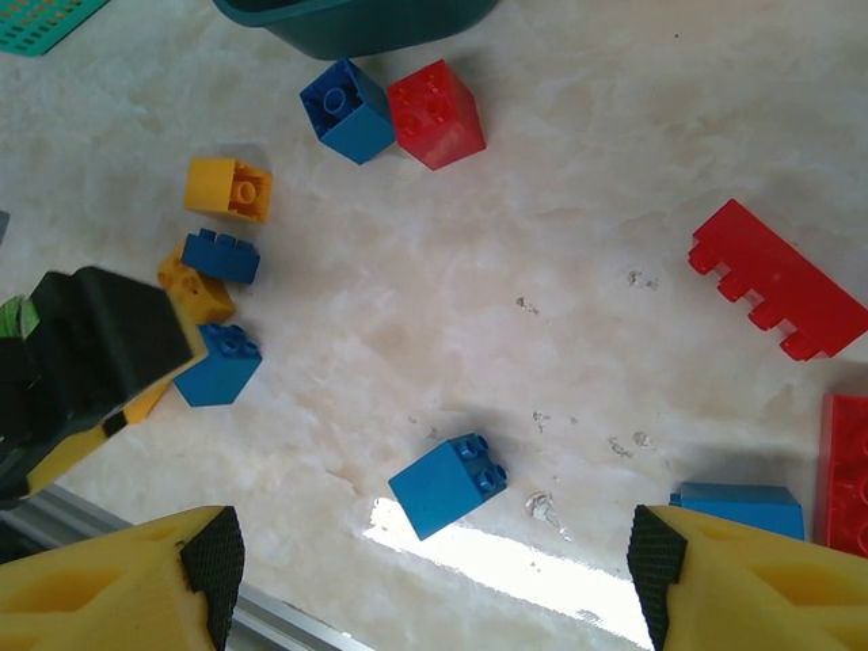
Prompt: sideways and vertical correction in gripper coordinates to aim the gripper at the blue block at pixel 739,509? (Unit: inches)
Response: The alignment correction needed for the blue block at pixel 739,509 in the tool frame is 4.3 inches right and 2.6 inches down.

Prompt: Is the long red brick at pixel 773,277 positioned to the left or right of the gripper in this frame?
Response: Easy: right.

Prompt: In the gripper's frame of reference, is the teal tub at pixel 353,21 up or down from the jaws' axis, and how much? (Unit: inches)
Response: In the gripper's own frame, the vertical correction needed to align with the teal tub at pixel 353,21 is 3.8 inches up.

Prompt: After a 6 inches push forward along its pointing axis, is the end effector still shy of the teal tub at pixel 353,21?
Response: Yep.

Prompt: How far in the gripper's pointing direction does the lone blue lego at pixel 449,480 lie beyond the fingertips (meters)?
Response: Around 0.117 meters to go.

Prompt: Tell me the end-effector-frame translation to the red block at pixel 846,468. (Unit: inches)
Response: Measured from the fingertips in the tool frame, the red block at pixel 846,468 lies 5.7 inches right, 2.0 inches down and 3.0 inches forward.

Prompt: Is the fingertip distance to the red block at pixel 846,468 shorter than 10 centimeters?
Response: Nope.

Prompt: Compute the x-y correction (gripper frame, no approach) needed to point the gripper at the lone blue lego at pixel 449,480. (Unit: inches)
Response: Move the gripper 0.3 inches right and 3.6 inches down.

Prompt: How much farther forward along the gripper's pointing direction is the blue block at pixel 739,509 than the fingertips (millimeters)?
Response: 73 millimeters.

